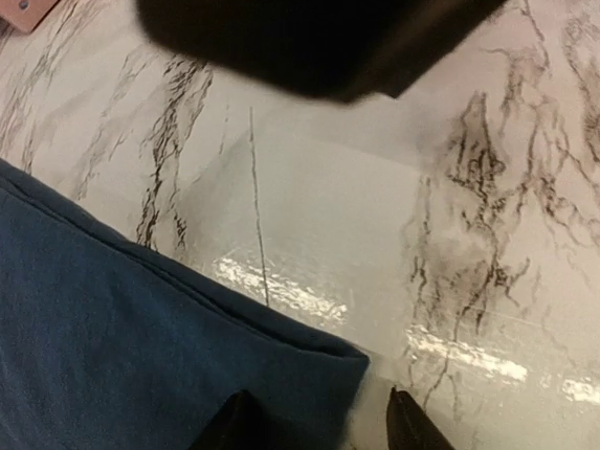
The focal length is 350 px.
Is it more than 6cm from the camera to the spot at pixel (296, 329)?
Yes.

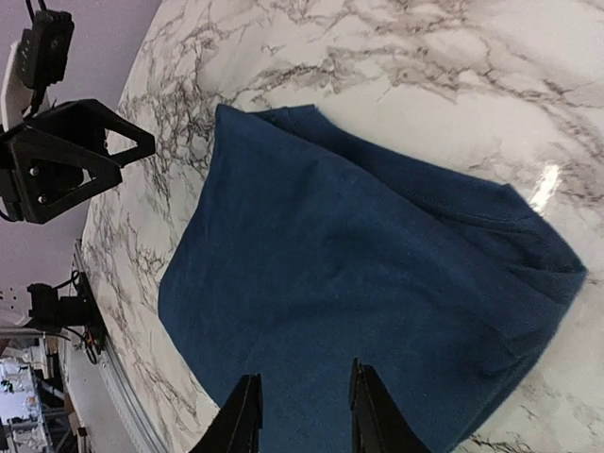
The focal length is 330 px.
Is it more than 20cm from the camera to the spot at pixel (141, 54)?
Yes.

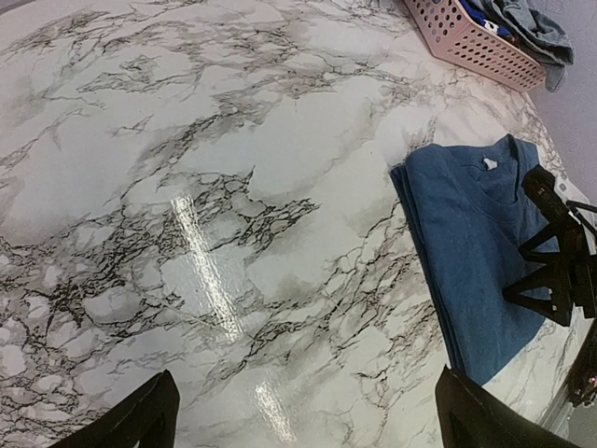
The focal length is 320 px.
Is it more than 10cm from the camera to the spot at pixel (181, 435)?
Yes.

